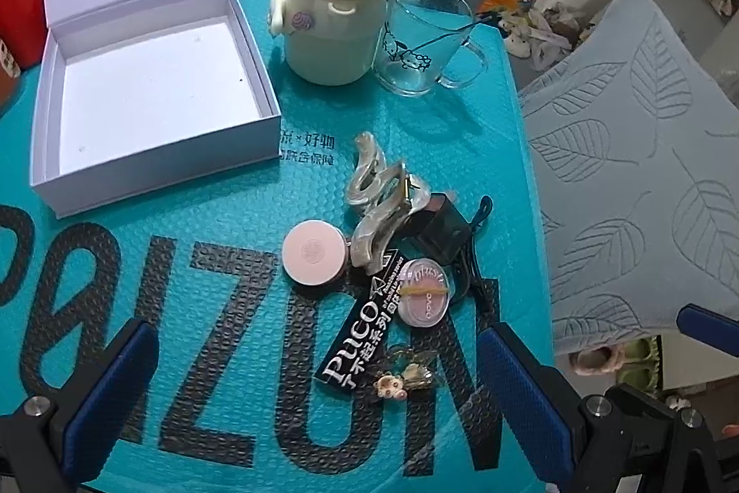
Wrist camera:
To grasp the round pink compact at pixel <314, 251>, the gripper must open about 5.1 centimetres.
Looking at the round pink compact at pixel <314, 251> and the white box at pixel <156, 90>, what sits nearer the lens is the round pink compact.
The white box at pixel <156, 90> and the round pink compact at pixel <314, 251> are 24.4 centimetres apart.
